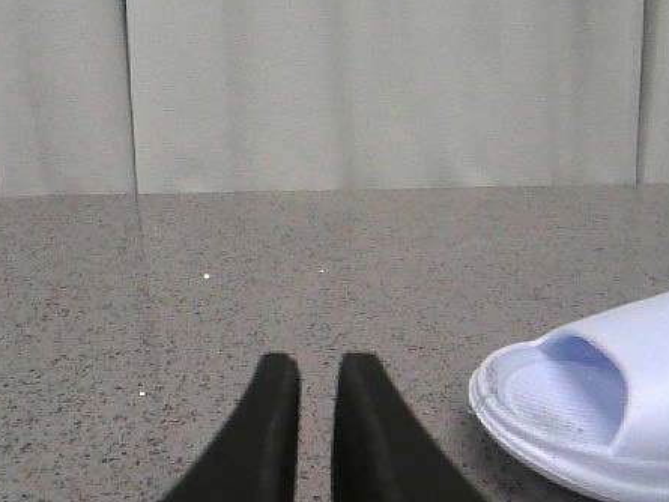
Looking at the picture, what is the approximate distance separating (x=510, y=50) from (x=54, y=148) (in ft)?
1.296

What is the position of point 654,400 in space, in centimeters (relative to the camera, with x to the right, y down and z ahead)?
(10.7, 5.0, 25.6)

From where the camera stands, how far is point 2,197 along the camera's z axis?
0.638 meters

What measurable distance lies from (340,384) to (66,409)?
0.260 meters

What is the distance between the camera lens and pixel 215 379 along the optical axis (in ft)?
1.151

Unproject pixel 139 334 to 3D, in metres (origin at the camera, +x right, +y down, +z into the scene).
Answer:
(-0.103, 0.044, 0.394)

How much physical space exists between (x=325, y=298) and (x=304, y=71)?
0.839 ft

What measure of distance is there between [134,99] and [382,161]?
22.0 centimetres

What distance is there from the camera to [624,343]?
0.284 m

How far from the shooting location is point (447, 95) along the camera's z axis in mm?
634

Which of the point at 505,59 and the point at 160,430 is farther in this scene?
the point at 505,59

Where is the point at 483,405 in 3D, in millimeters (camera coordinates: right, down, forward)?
(54, 56, 278)

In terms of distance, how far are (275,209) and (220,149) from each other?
0.272ft

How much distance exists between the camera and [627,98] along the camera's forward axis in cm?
63.2

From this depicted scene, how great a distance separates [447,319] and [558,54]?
32.9 cm

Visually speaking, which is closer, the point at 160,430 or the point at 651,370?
the point at 651,370

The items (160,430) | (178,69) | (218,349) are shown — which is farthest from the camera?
(178,69)

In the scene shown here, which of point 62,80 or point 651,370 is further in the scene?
point 62,80

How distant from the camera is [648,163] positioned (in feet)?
2.140

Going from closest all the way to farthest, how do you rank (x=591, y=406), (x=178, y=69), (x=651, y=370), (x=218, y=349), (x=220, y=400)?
(x=651, y=370) → (x=591, y=406) → (x=220, y=400) → (x=218, y=349) → (x=178, y=69)

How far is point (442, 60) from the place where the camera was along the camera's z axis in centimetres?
62.4

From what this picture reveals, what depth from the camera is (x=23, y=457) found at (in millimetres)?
298

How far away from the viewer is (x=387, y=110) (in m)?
0.641
